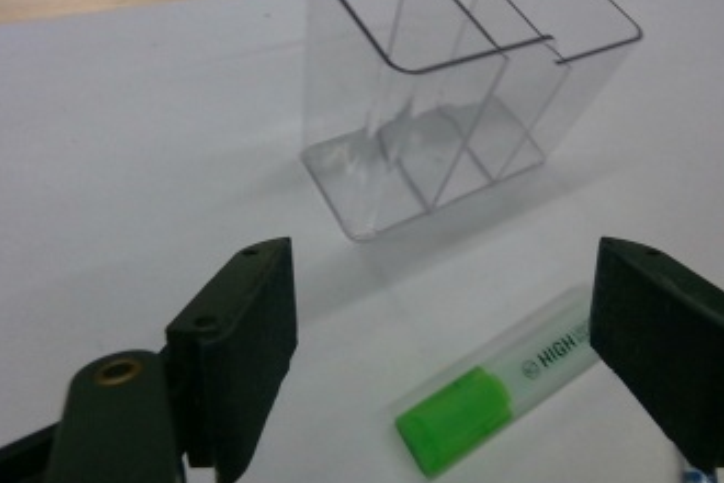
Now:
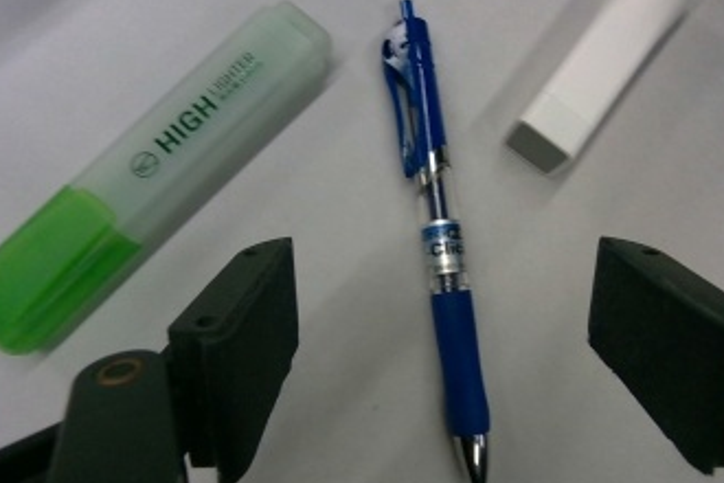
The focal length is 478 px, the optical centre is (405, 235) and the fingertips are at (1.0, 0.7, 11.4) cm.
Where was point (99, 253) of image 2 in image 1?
[499, 419]
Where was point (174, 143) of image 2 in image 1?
[549, 361]
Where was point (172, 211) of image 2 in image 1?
[534, 403]
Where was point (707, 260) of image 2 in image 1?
out of view
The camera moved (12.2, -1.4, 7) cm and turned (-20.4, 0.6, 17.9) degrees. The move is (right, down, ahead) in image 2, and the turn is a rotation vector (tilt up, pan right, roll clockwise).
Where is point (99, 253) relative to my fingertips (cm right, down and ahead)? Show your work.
In image 1: (499, 419)
Lens distortion: small
Corrected for the turn = (499, 419) rotated by (20.4, -0.6, -17.9) degrees = (512, 209)
Parallax in x = 512 - 99 = 413 px
Pixels from centre = 512 - 405 = 107 px
Depth = (focal length * move right - pixels from centre * move ahead) / parallax = (478 * 12.2 - 107 * 7) / 413 = (5831.6 - 749) / 413 = 5082.6 / 413 = 12.3 cm
Right of the camera = (x - centre x) * depth / focal length = (99 - 405) * 12.3 / 478 = -7.9 cm
Down from the camera = (y - centre y) * depth / focal length = (253 - 235) * 12.3 / 478 = 0.5 cm
From the fingertips = (right, down, depth) - fingertips = (-7.9, 0.5, 12.3) - (1.0, 0.7, 11.4) = (-8.9, -0.2, 0.9) cm
If I closed now, would that point be between the fingertips? no
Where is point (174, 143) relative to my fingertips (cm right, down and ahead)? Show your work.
In image 1: (549, 361)
Lens distortion: small
Corrected for the turn = (549, 361) rotated by (20.4, -0.6, -17.9) degrees = (547, 142)
Parallax in x = 547 - 174 = 373 px
Pixels from centre = 547 - 405 = 142 px
Depth = (focal length * move right - pixels from centre * move ahead) / parallax = (478 * 12.2 - 142 * 7) / 373 = (5831.6 - 994) / 373 = 4837.6 / 373 = 13.0 cm
Right of the camera = (x - centre x) * depth / focal length = (174 - 405) * 13.0 / 478 = -6.3 cm
Down from the camera = (y - centre y) * depth / focal length = (143 - 235) * 13.0 / 478 = -2.5 cm
From the fingertips = (right, down, depth) - fingertips = (-6.3, -2.5, 13.0) - (1.0, 0.7, 11.4) = (-7.3, -3.2, 1.6) cm
If I closed now, would that point be between the fingertips? no
